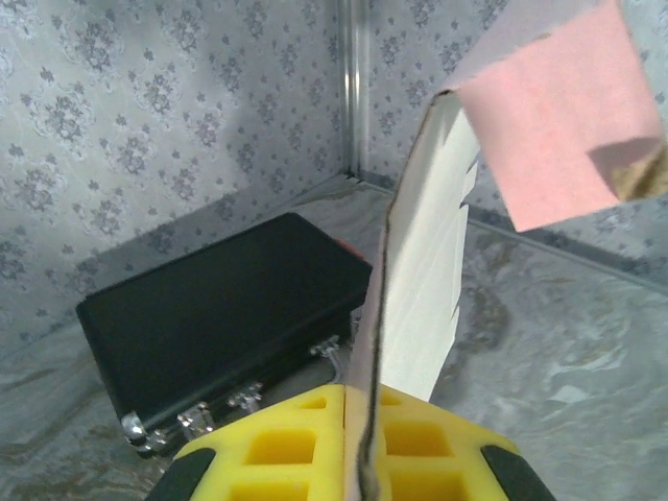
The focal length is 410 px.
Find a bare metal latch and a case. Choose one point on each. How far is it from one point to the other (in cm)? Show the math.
Bare metal latch: at (195, 420), depth ≈ 35.7 cm
Case: at (200, 333), depth ≈ 40.6 cm
Difference in the image plane ≈ 6.7 cm
Depth difference = 40.6 - 35.7 = 4.9 cm
Distance = √(difference in the image plane² + depth difference²) = √(6.7² + 4.9²) = 8.3 cm
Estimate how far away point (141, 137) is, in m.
0.529
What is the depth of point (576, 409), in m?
0.397
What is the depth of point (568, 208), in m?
0.081
